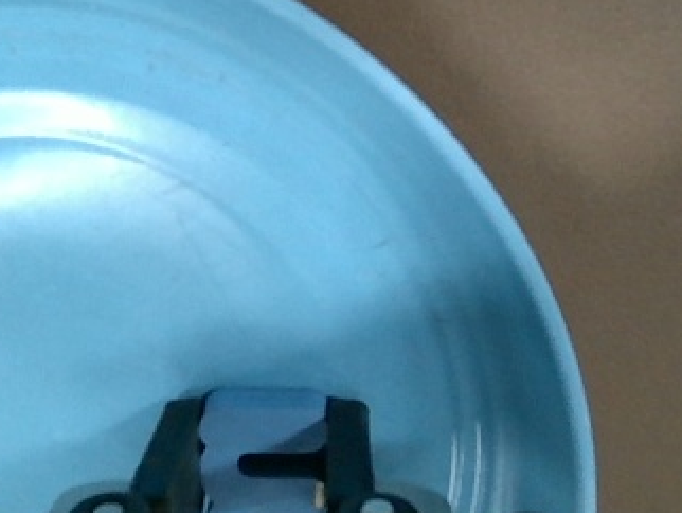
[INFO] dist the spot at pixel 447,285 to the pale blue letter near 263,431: 42 millimetres
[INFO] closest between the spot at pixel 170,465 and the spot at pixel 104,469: The spot at pixel 170,465
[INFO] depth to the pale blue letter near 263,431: 151 millimetres
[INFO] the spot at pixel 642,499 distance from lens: 166 millimetres
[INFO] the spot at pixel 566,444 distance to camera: 136 millimetres
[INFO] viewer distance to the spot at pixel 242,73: 134 millimetres
